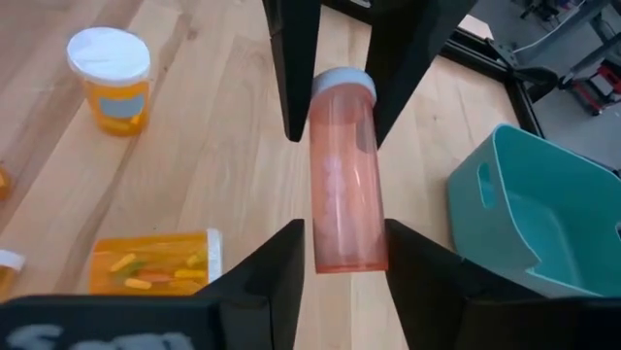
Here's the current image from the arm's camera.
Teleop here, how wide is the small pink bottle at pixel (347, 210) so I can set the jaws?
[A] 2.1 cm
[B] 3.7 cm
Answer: A
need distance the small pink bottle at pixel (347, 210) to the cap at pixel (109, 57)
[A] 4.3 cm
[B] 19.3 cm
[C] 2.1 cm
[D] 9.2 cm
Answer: B
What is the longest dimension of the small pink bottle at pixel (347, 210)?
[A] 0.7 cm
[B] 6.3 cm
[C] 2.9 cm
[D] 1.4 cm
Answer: B
